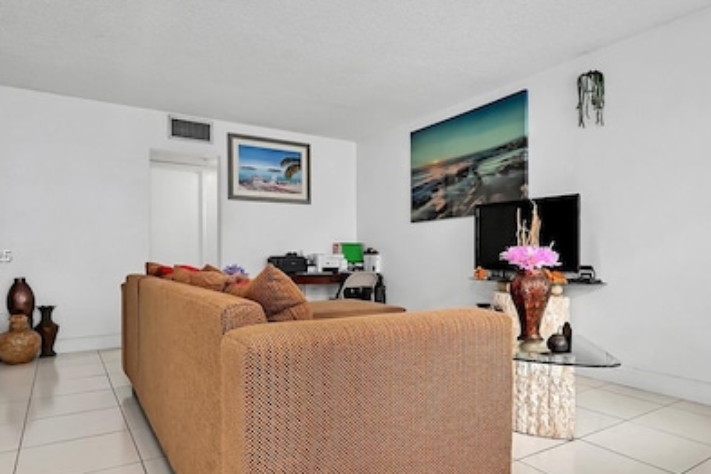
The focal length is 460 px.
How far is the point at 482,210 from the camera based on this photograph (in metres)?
4.04

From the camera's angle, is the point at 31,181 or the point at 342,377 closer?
the point at 342,377

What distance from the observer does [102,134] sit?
14.7ft

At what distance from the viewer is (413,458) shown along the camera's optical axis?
1199 millimetres

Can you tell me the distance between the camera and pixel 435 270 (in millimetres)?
4831

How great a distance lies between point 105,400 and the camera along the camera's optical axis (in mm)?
2831

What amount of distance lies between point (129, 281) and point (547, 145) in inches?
127

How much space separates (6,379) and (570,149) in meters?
4.54

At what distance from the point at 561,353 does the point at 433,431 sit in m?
1.04

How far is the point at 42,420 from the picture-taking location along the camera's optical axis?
247cm

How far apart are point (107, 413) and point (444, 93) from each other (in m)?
3.68

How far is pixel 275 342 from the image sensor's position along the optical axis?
3.26 feet

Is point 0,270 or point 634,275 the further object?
point 0,270

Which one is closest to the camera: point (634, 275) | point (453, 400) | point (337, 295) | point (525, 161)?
point (453, 400)

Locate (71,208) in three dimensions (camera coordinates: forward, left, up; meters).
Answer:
(4.30, 2.63, 0.25)

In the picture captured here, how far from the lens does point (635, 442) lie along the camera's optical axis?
7.15ft

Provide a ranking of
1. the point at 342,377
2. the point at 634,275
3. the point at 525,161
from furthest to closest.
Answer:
the point at 525,161
the point at 634,275
the point at 342,377

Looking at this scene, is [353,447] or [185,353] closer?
[353,447]

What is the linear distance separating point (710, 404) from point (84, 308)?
496cm

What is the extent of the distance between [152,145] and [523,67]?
3561 mm

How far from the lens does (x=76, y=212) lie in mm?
4323

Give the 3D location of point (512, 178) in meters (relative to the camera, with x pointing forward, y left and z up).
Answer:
(3.99, -1.36, 0.50)

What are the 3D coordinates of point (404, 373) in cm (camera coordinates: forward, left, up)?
(118, -13, -36)
